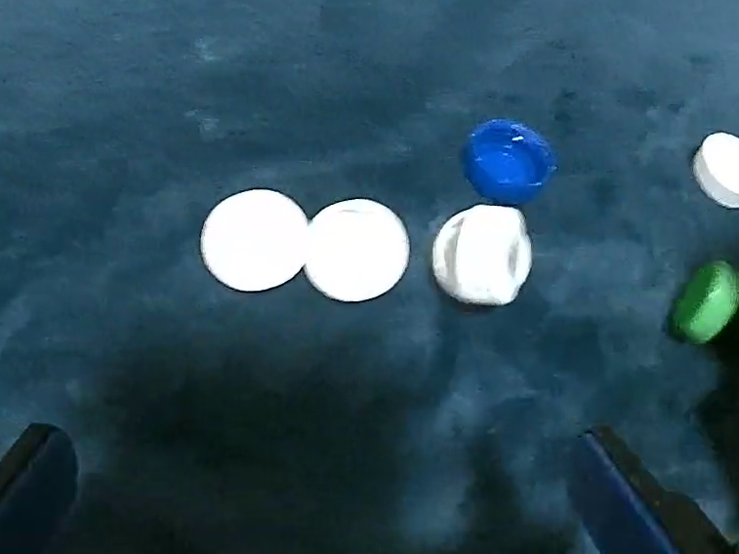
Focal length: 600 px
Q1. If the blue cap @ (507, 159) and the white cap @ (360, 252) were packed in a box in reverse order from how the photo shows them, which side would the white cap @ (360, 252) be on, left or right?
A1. Right

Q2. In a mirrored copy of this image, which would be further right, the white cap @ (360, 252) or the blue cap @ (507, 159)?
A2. The white cap

